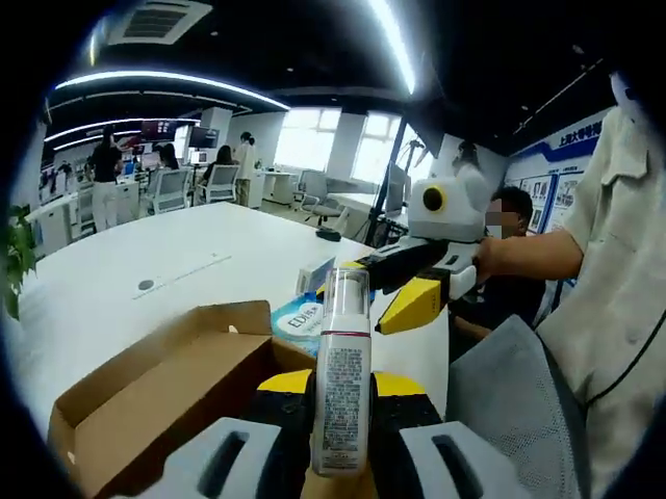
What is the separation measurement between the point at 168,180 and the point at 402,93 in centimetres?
393.7

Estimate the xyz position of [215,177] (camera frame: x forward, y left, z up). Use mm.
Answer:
(2325, 1657, 1225)

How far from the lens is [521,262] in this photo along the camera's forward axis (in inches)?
9.39

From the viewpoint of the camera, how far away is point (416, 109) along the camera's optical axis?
2.158 ft

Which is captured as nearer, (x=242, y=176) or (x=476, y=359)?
(x=476, y=359)

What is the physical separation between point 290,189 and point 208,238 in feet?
13.19

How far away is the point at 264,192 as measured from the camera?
421.4cm

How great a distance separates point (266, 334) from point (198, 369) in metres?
0.09

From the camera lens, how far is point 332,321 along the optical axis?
0.372 feet

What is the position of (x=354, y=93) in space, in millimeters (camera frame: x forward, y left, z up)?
(3230, -224, 3475)

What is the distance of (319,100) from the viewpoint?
12.529 feet

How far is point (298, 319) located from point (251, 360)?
0.13 metres

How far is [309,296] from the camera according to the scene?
0.40 metres

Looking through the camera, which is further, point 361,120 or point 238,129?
point 238,129

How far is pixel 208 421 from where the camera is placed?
0.13m

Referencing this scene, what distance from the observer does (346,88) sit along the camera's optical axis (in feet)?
10.51

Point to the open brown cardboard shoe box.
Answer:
(156, 400)

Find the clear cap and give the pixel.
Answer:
(348, 295)

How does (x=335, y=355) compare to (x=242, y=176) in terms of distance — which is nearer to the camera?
(x=335, y=355)
